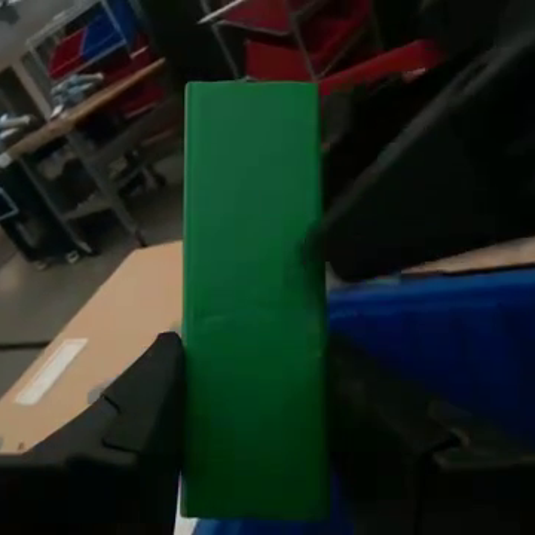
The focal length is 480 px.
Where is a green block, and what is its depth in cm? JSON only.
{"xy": [256, 320], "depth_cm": 9.7}
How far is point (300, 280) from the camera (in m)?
0.10
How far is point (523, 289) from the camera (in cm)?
31.3
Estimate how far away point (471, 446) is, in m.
0.06
